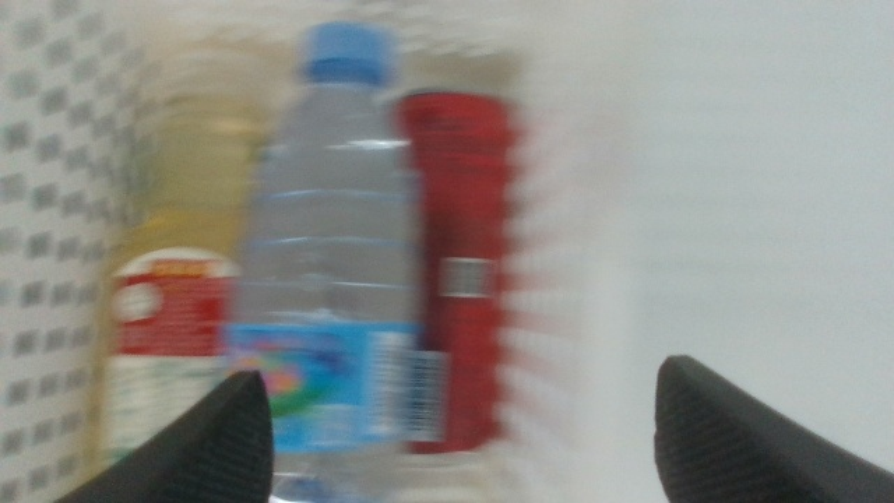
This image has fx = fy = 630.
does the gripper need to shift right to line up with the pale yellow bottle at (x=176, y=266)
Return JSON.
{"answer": false}
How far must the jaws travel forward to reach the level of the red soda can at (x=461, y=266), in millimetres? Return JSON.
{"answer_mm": 150}
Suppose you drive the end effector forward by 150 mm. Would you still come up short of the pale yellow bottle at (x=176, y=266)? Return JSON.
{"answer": false}
